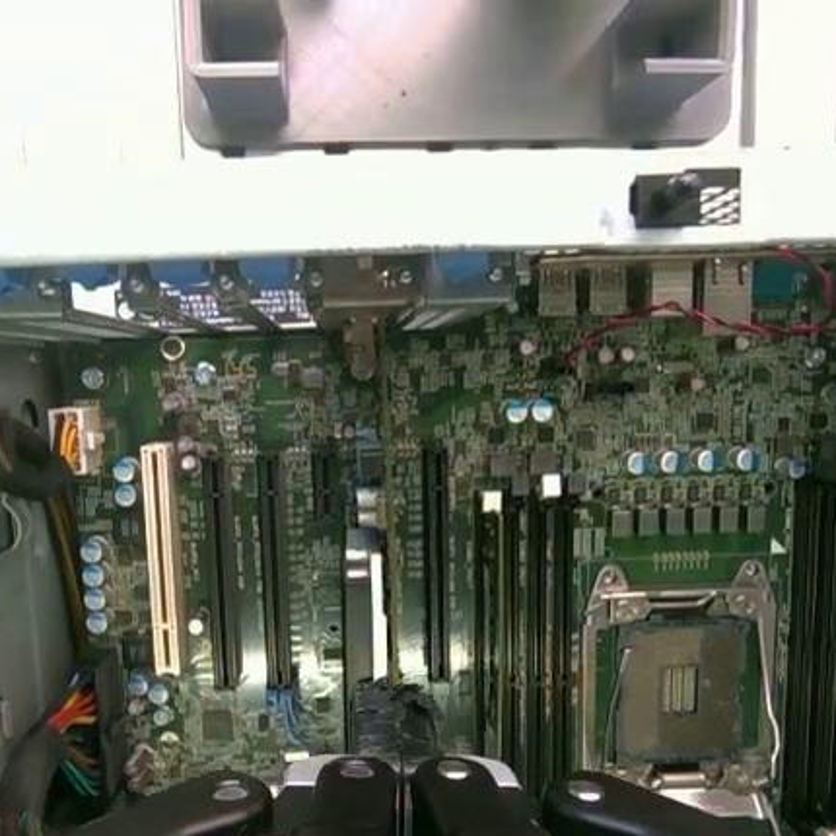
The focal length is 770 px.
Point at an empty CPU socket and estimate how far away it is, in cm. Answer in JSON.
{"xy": [689, 687], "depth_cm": 30.0}
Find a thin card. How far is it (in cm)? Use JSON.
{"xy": [362, 584], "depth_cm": 22.5}
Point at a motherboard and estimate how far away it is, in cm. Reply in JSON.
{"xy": [317, 387], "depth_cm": 28.5}
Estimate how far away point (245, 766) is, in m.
0.303
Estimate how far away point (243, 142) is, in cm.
29.1
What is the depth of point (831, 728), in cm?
30.2
